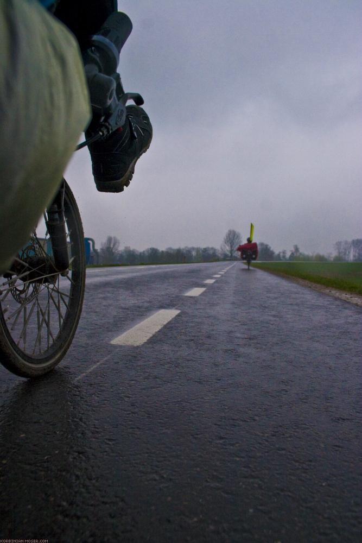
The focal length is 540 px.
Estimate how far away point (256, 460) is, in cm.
73.5
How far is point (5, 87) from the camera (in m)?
0.516
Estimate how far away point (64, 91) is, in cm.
56.3
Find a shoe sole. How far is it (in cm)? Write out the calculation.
Position in the image: (121, 181)
Endpoints: (99, 191), (151, 140)
Size in pixels = √((151 − 99)² + (191 − 140)²) = 73 px
Physical size ≈ 17.0 cm
Distance from the camera = focal length × physical size / size in pixels = 540 × 17.0 / 73 = 125.8 cm
